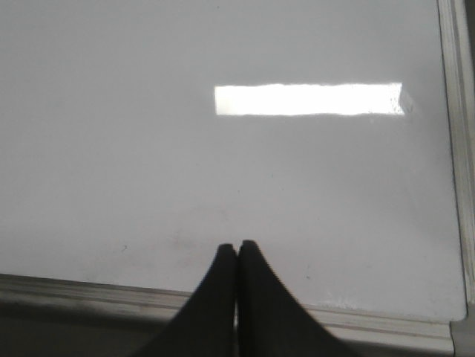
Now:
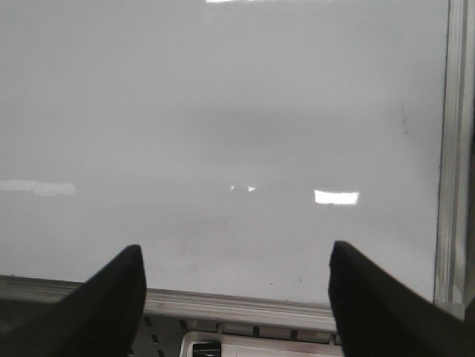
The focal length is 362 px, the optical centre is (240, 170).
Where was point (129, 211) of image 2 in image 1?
[122, 199]
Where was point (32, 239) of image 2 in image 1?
[13, 230]
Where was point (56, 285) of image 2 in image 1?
[28, 282]
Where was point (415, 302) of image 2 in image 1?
on the gripper
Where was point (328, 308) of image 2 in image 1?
[340, 312]
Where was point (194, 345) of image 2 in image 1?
out of view
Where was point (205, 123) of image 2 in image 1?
[210, 113]
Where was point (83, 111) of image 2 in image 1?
[91, 103]
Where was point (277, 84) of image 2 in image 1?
[281, 78]
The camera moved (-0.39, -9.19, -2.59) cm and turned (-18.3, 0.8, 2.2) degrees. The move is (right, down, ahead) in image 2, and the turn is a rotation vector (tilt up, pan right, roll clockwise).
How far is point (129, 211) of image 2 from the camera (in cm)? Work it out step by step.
In image 1: (122, 199)
Lens distortion: small
Corrected for the turn = (122, 199) rotated by (18.3, -0.8, -2.2) degrees = (112, 86)
Parallax in y = 86 − 211 = -125 px
Pixels from centre = 86 − 170 = -84 px
Depth = (focal length × move down − pixels from centre × move ahead) ÷ parallax = (362 × (-9.19) − (-84) × (-2.59)) ÷ (-125) = (-3326.78 − 217.56) ÷ (-125) = -3544.34 ÷ (-125) = 28.4 cm
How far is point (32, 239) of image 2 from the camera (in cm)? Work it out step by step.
In image 1: (13, 230)
Lens distortion: small
Corrected for the turn = (13, 230) rotated by (18.3, -0.8, -2.2) degrees = (7, 122)
Parallax in y = 122 − 239 = -117 px
Pixels from centre = 122 − 170 = -48 px
Depth = (focal length × move down − pixels from centre × move ahead) ÷ parallax = (362 × (-9.19) − (-48) × (-2.59)) ÷ (-117) = (-3326.78 − 124.32) ÷ (-117) = -3451.1 ÷ (-117) = 29.5 cm
